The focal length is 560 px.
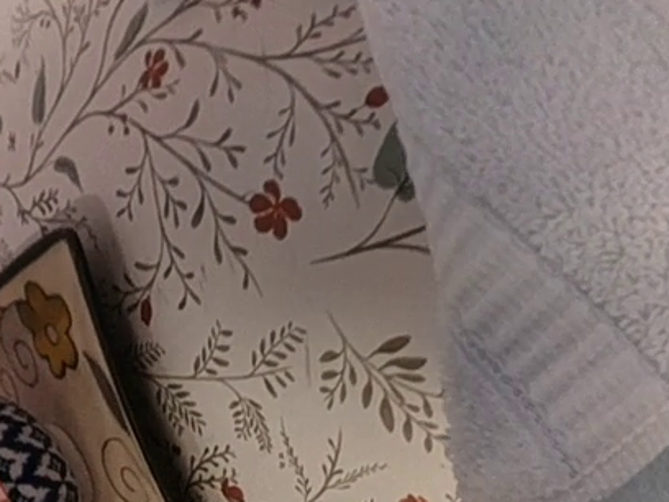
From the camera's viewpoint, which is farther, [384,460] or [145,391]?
[145,391]

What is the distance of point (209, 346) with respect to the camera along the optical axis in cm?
19.8

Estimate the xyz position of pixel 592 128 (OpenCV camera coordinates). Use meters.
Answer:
(0.060, -0.029, 0.119)

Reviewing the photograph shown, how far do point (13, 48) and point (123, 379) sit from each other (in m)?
0.182

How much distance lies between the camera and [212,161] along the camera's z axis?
0.601ft

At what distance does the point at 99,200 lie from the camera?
0.727 ft

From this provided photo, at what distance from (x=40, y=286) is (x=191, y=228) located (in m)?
0.096

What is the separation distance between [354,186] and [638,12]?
8.8 cm

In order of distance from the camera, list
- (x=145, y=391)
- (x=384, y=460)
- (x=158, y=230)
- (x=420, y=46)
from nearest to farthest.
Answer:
(x=420, y=46)
(x=384, y=460)
(x=158, y=230)
(x=145, y=391)

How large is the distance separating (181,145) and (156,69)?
0.032 m

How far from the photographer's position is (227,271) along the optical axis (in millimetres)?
187

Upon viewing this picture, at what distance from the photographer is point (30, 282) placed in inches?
9.26

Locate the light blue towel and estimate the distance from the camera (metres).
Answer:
(627,166), 0.117 metres

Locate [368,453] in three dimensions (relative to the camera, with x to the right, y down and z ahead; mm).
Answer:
(10, 64, 168)

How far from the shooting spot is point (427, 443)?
0.156m

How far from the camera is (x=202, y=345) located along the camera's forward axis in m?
0.200

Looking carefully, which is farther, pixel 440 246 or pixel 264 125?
pixel 264 125

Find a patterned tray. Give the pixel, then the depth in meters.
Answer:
(36, 346), 0.254 meters

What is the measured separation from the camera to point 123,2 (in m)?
0.199
